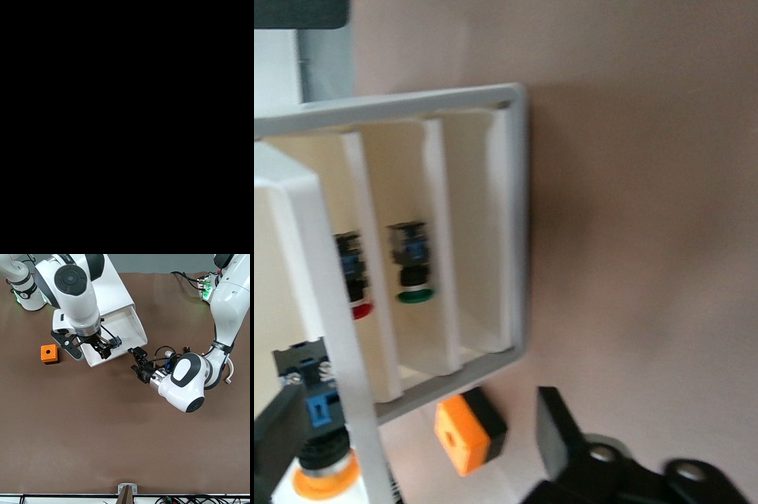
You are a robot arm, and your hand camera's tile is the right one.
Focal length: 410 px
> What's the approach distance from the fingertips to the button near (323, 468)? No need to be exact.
Looks like 4 cm.
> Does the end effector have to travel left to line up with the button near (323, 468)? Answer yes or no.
Yes
